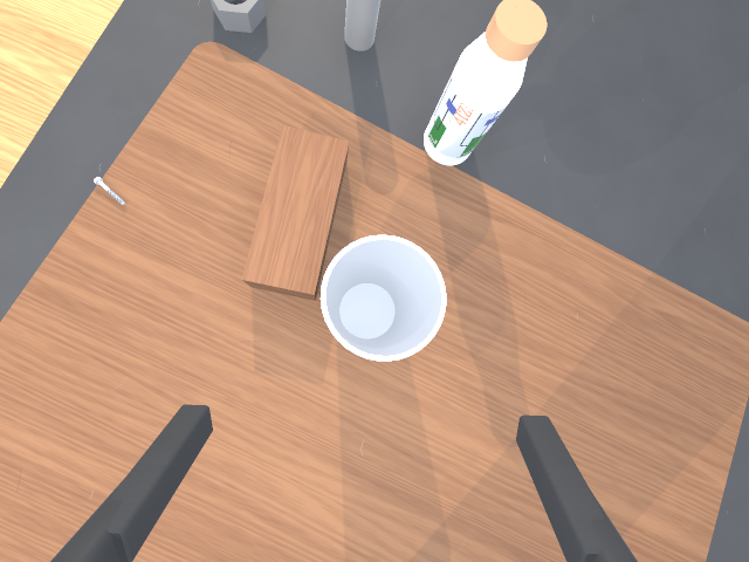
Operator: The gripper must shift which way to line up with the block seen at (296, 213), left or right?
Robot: Left
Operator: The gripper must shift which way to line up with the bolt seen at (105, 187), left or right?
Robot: Left
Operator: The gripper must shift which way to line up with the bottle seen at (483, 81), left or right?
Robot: Right
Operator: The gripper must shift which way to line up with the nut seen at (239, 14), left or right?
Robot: Left
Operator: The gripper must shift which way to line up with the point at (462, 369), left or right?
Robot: Right
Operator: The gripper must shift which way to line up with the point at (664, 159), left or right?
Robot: Right
